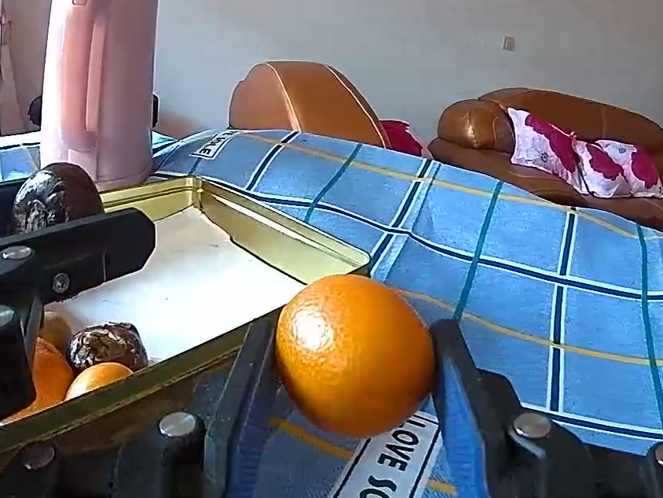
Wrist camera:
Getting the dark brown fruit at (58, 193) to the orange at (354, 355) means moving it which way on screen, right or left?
right
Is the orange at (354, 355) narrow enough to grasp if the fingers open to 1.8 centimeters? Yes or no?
no
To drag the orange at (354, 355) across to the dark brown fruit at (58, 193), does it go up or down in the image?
up
